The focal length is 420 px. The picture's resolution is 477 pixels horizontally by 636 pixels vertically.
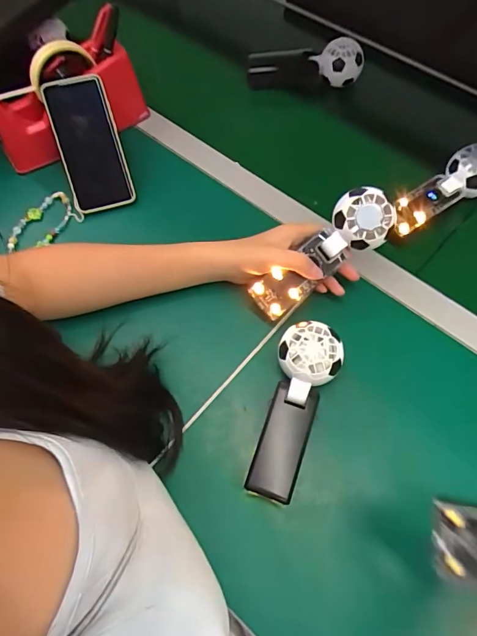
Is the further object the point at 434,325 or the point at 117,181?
the point at 117,181

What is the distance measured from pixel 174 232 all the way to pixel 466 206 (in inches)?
15.27

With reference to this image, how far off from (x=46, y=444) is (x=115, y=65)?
514mm

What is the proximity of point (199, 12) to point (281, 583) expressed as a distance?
1.158 metres

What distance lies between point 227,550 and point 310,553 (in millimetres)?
73

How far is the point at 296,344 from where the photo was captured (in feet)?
1.325

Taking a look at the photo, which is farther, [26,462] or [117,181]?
[117,181]

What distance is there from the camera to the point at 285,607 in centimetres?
35.3

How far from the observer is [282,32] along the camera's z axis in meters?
0.881

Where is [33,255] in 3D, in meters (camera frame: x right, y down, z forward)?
(-0.217, -0.067, 0.445)

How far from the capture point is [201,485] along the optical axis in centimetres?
39.7

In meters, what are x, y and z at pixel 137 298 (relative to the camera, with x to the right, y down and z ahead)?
(-0.116, -0.022, 0.485)

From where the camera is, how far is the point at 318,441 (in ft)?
1.362

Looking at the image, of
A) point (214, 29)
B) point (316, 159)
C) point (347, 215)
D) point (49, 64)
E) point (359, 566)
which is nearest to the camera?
point (359, 566)

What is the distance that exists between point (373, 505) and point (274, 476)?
0.341ft

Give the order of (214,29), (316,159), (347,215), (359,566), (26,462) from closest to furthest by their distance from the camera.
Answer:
(26,462)
(359,566)
(347,215)
(316,159)
(214,29)

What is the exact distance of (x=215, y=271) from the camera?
462 millimetres

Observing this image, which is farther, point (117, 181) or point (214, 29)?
point (214, 29)

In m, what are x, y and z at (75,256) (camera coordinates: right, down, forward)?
(-0.177, -0.067, 0.455)

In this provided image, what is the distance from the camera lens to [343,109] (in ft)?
2.301

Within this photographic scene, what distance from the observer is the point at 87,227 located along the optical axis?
1.798ft

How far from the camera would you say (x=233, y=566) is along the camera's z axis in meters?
0.368

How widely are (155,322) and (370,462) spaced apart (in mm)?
276
